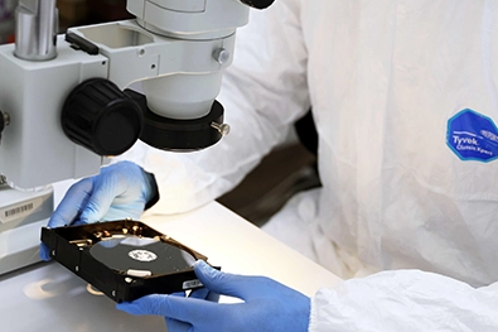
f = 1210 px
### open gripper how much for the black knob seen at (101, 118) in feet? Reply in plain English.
Somewhere near 0.2 ft.

